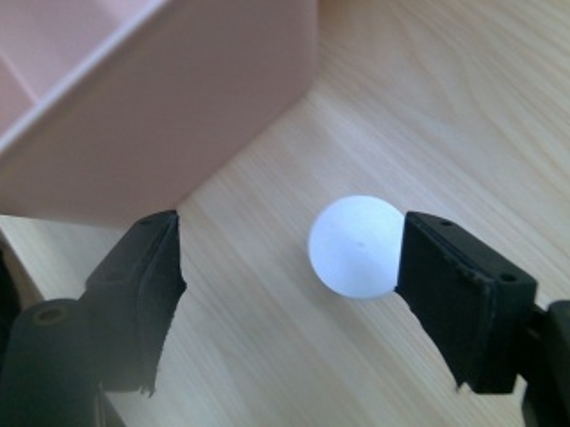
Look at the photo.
* **range to the surface at (x=4, y=79):** 22.8 cm
* **the surface at (x=244, y=363) or the surface at (x=16, y=193) in front:** the surface at (x=16, y=193)
* **deeper object, the surface at (x=100, y=184) vs the surface at (x=223, y=249):** the surface at (x=223, y=249)
